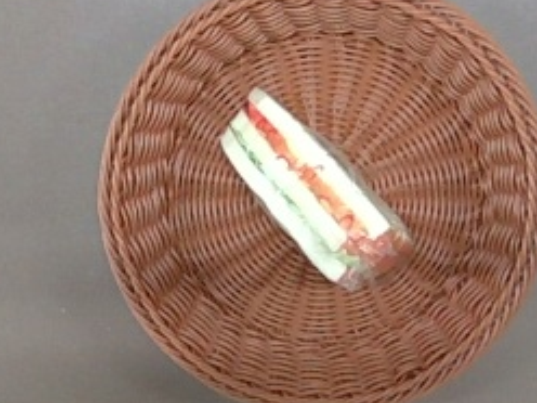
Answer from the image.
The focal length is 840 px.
1. A slot cut to match the width of the pale sandwich is used for the reddish woven basket at column 178, row 271. Is the slot too narrow or too wide for it?
too narrow
2. Which way does the reddish woven basket at column 178, row 271 travel if it's shoved outward, away from the photo's middle, right or left?
left
3. Nudging the reddish woven basket at column 178, row 271 so it sits further from the image's vertical centre line means moving it which way, right or left?
left
4. Someone mistakenly called the smaller of these two the bigger one. Which did they call bigger, the pale sandwich or the reddish woven basket at column 178, row 271?
the pale sandwich
